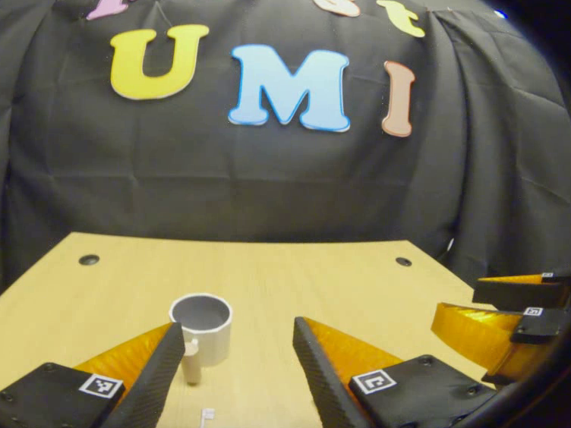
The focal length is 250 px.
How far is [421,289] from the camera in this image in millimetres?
515

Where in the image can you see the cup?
(201, 327)

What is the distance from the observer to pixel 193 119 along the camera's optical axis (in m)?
0.586

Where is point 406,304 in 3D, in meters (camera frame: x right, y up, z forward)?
(0.281, -0.220, 0.460)

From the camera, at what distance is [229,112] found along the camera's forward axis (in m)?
0.602

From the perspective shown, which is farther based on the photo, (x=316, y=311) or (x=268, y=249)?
(x=268, y=249)

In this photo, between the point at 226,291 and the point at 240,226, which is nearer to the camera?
the point at 226,291

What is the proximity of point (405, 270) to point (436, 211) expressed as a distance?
1.085 feet

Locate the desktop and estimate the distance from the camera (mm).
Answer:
(321,275), 549 mm

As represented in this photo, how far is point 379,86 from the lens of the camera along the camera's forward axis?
65.2 centimetres

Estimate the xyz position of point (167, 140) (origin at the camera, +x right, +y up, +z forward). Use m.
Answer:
(-0.318, 0.235, 0.587)

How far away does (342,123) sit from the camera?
0.675m

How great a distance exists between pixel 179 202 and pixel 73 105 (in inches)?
20.13

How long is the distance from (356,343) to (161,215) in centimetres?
69.1

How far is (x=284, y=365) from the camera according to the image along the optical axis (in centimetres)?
29.4

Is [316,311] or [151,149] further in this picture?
[151,149]

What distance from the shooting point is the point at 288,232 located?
0.771 metres

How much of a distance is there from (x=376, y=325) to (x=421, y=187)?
22.67 inches

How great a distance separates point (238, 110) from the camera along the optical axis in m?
0.597
